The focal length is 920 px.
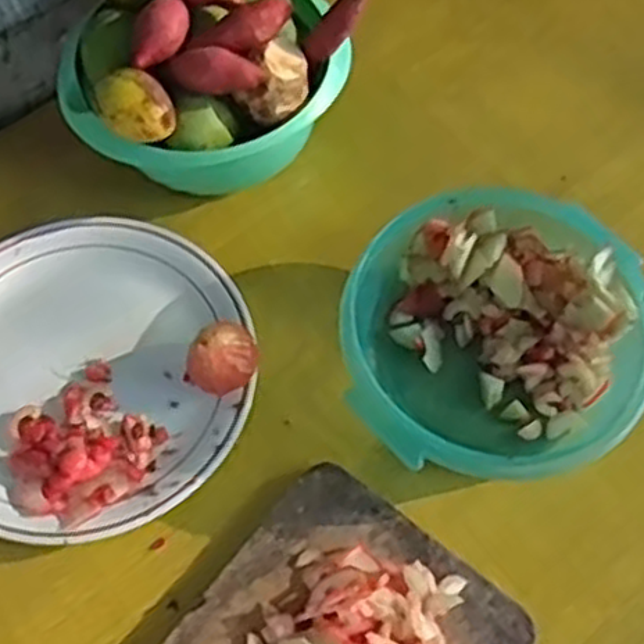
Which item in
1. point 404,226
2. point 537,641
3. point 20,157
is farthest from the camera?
point 20,157

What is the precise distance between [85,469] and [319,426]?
15.0cm

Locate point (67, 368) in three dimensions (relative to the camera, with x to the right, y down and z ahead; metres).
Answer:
(-0.168, 0.031, 0.613)

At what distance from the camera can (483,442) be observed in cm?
58.9

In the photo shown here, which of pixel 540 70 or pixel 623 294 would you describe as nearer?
pixel 623 294

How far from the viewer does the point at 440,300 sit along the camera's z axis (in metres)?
0.63

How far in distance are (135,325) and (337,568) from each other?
21.4cm

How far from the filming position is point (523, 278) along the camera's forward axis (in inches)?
23.76

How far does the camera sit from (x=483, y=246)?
0.61 meters

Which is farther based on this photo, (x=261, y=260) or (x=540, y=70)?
(x=540, y=70)

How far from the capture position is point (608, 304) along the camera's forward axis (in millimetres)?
568

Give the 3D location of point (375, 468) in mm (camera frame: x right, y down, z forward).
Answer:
(34, 94, 591)

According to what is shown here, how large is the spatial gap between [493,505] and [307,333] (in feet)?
0.56

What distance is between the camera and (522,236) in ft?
2.02

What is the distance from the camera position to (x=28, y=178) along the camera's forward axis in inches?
28.02

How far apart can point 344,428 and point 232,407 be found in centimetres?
7.6

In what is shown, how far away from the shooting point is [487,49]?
758 mm

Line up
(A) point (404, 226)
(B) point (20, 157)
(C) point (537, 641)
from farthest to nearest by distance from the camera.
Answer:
(B) point (20, 157) → (A) point (404, 226) → (C) point (537, 641)

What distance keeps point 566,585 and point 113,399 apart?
12.14 inches

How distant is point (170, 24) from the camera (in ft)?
1.96

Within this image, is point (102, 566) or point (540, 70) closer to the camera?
point (102, 566)

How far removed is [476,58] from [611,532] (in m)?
0.40

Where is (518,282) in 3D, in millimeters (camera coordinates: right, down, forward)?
(127, -26, 593)
